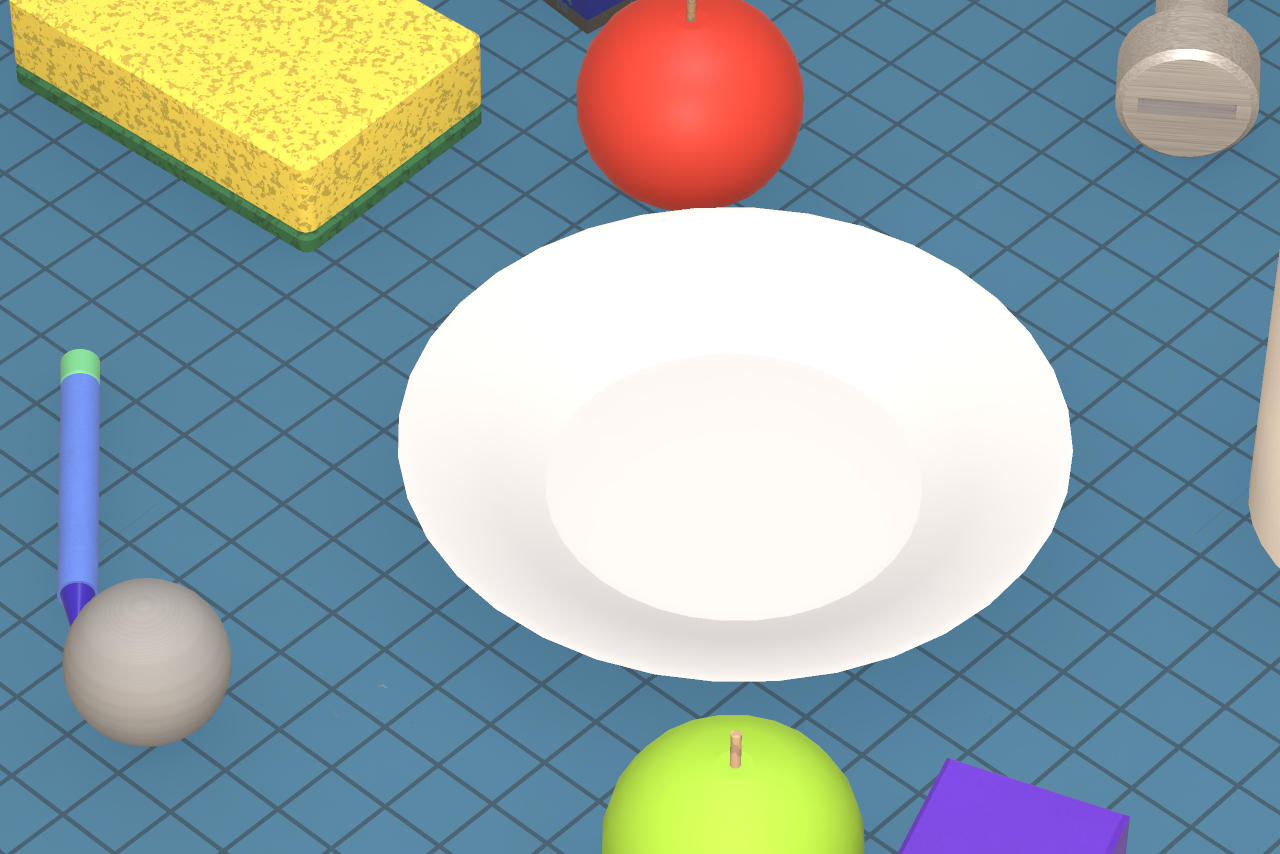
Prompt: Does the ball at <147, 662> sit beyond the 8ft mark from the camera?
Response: No.

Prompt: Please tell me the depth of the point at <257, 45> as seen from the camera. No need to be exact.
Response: 4ft.

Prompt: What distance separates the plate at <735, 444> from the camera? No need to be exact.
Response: 4ft.

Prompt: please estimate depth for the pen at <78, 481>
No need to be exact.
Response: 4ft.

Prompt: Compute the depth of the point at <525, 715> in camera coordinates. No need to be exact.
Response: 4ft.

